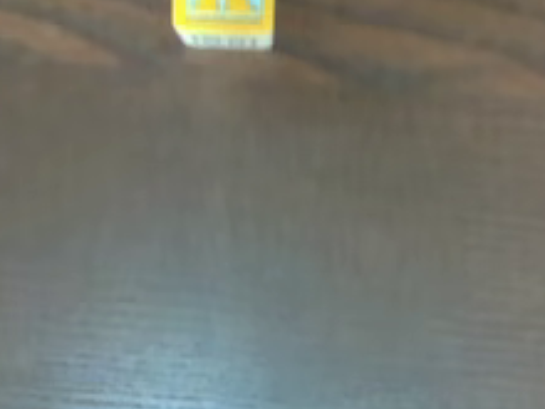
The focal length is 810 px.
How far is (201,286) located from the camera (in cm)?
27.6

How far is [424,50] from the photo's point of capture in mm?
273

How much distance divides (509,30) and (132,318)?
6.36 inches

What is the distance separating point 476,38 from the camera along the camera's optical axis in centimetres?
27.3

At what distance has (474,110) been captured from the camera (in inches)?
10.79

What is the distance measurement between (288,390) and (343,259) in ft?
0.162

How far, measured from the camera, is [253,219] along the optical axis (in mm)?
275

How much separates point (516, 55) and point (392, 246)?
78 millimetres

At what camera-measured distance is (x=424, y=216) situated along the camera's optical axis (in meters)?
0.276

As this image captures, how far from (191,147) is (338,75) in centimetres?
5.5

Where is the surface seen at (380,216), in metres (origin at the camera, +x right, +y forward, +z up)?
(0.037, 0.276, -0.004)

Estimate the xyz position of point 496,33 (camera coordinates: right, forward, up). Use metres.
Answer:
(0.077, 0.273, 0.058)

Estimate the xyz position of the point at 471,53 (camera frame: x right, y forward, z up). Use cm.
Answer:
(6.8, 27.3, 5.1)

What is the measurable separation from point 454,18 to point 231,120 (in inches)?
3.27

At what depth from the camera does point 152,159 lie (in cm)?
27.4

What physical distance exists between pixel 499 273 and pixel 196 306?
4.14 inches

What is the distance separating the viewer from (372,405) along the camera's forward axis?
27.8 centimetres

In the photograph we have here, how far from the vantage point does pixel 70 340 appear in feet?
0.909
